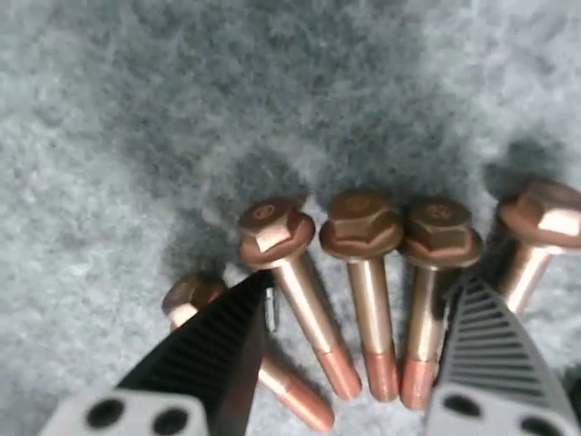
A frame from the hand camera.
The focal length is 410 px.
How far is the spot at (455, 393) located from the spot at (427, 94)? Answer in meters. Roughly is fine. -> I get 0.06 m.
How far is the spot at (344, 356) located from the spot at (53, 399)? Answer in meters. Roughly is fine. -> I get 0.12 m.
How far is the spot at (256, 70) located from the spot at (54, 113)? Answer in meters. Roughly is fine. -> I get 0.05 m.
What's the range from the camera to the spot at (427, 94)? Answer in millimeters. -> Its depth is about 86 mm.
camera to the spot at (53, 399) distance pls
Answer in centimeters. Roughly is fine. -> I'd estimate 16 cm.
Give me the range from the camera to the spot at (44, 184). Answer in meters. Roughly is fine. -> 0.11 m, roughly.
